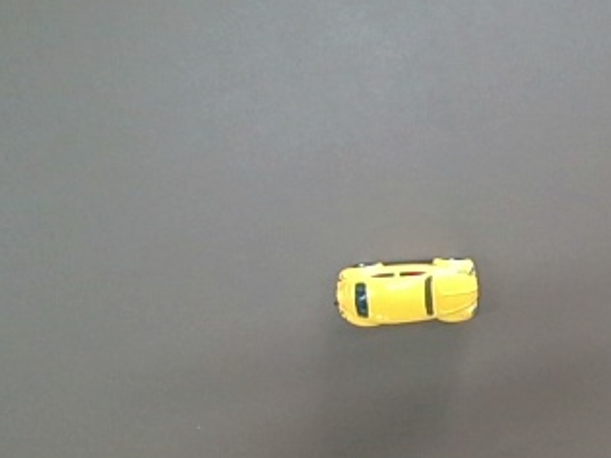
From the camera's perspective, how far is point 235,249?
58.9 centimetres

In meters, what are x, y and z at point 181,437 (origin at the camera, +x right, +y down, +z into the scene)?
(-0.098, 0.167, 0.611)

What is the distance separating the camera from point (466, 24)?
0.548 meters

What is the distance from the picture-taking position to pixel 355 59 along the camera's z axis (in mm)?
561

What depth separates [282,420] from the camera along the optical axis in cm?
59.9

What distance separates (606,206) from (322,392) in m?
0.263

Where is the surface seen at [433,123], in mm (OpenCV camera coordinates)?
(96, -79, 559)

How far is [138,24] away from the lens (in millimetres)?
579

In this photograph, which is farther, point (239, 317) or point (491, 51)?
point (239, 317)

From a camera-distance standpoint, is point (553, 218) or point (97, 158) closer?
point (553, 218)

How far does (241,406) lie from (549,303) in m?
0.256

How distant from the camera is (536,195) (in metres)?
0.554

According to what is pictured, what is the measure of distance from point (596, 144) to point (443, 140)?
0.115 metres

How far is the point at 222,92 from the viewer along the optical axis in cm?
57.7

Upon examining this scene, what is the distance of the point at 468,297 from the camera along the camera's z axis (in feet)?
1.787

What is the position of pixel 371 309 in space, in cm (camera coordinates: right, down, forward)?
(4.9, 5.9, 54.6)

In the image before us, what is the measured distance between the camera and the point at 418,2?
0.551m

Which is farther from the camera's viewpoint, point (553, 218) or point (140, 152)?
point (140, 152)

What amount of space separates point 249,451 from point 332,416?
0.073 m

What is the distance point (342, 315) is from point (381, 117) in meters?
0.151

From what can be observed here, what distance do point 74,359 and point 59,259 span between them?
8.1 cm
